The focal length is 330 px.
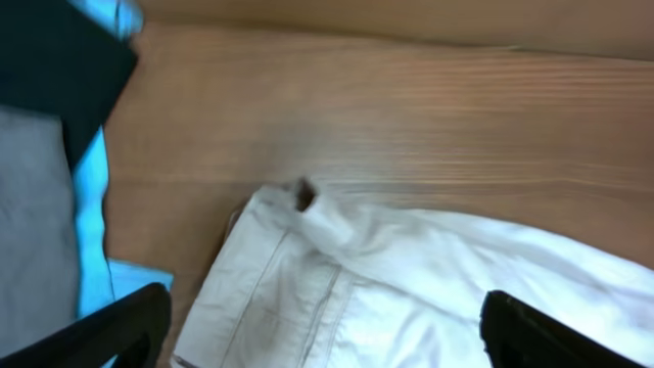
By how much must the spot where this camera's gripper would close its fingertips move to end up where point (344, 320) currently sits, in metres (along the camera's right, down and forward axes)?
(0.015, 0.083, 0.192)

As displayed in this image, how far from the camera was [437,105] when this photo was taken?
36.8 centimetres

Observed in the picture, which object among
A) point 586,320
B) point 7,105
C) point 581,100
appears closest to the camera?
point 7,105

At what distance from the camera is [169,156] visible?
0.318m

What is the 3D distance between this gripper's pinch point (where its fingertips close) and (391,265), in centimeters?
21.9

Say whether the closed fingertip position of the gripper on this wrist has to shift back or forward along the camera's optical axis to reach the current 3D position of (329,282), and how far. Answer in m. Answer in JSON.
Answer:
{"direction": "forward", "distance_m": 0.196}

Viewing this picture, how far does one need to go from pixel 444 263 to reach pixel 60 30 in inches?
15.23

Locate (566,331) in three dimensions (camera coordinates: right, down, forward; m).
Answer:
(0.049, 0.030, 0.068)

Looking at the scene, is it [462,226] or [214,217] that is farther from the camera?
[462,226]

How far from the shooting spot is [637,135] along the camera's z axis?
1.321 feet

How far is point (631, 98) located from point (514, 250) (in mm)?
265

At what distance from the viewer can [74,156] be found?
0.945 feet

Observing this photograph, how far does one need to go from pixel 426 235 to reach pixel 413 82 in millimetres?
171

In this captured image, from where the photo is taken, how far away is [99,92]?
29.7 cm

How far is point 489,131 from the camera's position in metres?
0.373

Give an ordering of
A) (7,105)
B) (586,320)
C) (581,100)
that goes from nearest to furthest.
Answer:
(7,105), (586,320), (581,100)

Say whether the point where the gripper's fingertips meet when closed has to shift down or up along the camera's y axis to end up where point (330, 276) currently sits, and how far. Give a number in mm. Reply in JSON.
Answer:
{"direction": "down", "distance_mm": 47}

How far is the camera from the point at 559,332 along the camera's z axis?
0.223 feet

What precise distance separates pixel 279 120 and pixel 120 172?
158 millimetres

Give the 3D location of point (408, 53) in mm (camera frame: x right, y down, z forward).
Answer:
(89, -148, 372)

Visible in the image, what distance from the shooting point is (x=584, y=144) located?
0.390 metres

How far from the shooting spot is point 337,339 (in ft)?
0.928

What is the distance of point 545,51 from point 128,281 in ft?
1.702

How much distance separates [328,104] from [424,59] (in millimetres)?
125

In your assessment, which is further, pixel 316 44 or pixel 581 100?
pixel 581 100

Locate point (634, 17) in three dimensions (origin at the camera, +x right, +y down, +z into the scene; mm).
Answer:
(326, -179, 352)

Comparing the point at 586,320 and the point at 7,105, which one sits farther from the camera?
the point at 586,320
